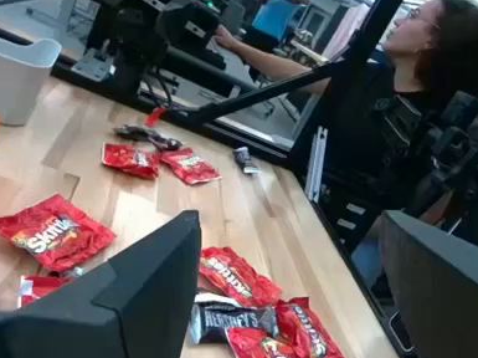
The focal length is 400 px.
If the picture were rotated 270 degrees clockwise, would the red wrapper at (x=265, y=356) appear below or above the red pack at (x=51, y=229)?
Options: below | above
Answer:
above
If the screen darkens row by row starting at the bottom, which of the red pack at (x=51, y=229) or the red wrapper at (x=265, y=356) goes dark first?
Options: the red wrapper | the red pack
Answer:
the red wrapper
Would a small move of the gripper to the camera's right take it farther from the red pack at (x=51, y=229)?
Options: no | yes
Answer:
yes
